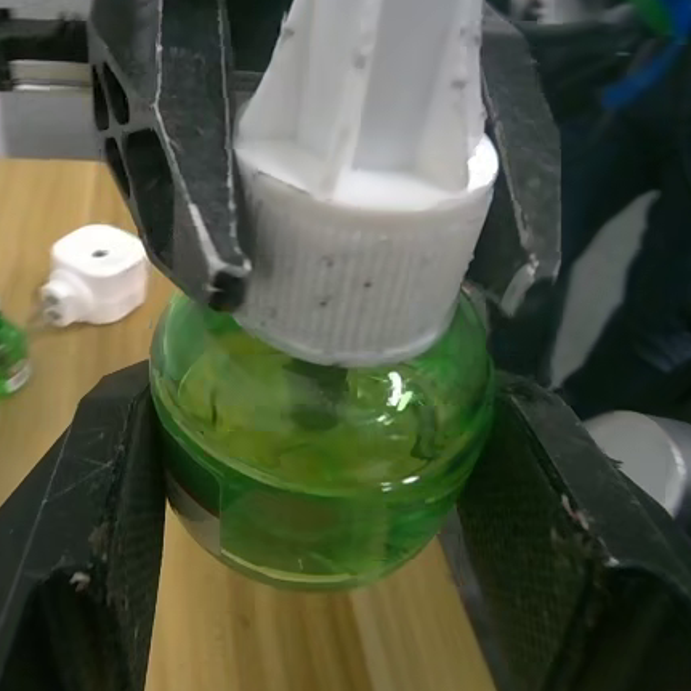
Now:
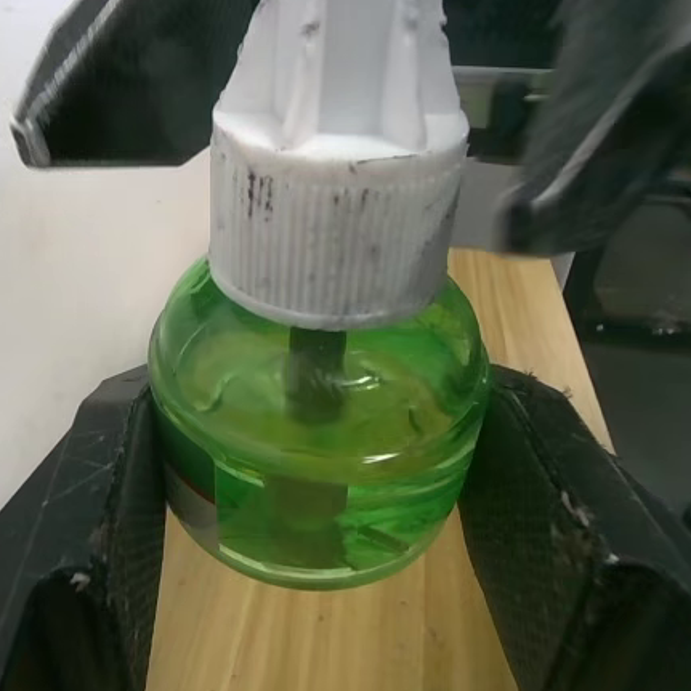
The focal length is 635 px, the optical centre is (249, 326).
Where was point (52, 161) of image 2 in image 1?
moved
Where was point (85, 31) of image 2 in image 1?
moved
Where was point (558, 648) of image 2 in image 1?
on the gripper
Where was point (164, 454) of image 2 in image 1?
on the gripper
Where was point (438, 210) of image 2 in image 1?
moved
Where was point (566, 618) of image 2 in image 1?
on the gripper
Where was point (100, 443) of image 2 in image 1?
on the gripper
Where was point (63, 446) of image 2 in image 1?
on the gripper
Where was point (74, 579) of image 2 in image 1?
on the gripper
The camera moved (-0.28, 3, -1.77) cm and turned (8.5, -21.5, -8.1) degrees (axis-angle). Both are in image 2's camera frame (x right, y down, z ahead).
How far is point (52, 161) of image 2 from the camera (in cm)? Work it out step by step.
Same point in image 1: it moved, so can't triangulate
Depth ≈ 6.5 cm
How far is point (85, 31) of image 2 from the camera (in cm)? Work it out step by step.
Same point in image 1: it moved, so can't triangulate
Depth ≈ 6.7 cm
